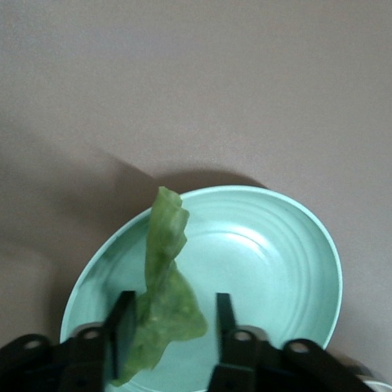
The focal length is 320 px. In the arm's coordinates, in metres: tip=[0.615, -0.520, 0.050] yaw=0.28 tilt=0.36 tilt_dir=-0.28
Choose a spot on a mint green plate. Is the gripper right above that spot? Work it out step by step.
Mint green plate: pixel (277, 261)
Going straight down, the gripper lands at: (173, 316)
Error right in the picture ≈ 0.084 m
Error up in the picture ≈ 0.000 m
Picture right, in the arm's axes = (cos(yaw), sin(yaw)) = (cos(0.28), sin(0.28)) = (0.961, 0.276)
Picture up, in the arm's axes = (-sin(yaw), cos(yaw)) = (-0.276, 0.961)
Move = error right × picture right + error up × picture up = 0.084 × (0.961, 0.276) + 0.000 × (-0.276, 0.961) = (0.081, 0.023) m
Target = tip + move = (0.615, -0.520) + (0.081, 0.023) = (0.696, -0.497) m
Distance to move = √(0.081² + 0.023²) = 0.084 m
Lined up (within 0.02 m)? 0.084 ≥ 0.02, so no
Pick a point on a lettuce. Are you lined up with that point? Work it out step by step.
Lettuce: pixel (166, 298)
Going straight down, the gripper lands at: (173, 316)
Error right in the picture ≈ -0.004 m
Error up in the picture ≈ 0.011 m
Picture right, in the arm's axes = (cos(yaw), sin(yaw)) = (cos(0.28), sin(0.28)) = (0.961, 0.276)
Picture up, in the arm's axes = (-sin(yaw), cos(yaw)) = (-0.276, 0.961)
Move = error right × picture right + error up × picture up = -0.004 × (0.961, 0.276) + 0.011 × (-0.276, 0.961) = (-0.007, 0.009) m
Target = tip + move = (0.615, -0.520) + (-0.007, 0.009) = (0.608, -0.511) m
Distance to move = √((-0.007)² + 0.009²) = 0.011 m
Lined up (within 0.02 m)? 0.011 < 0.02, so yes
